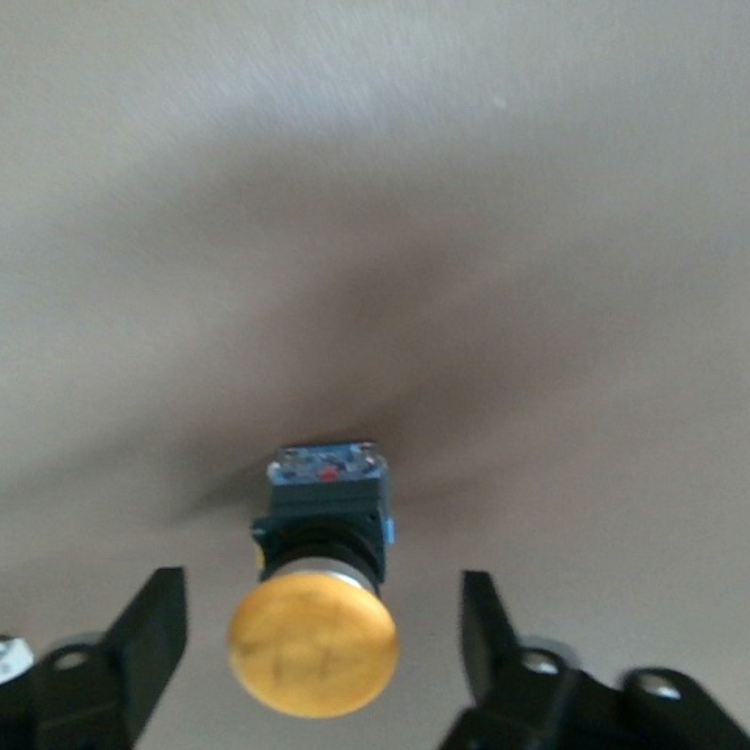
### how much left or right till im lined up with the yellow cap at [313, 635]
0.1 centimetres to the left.

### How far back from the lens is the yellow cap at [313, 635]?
12.7 centimetres.

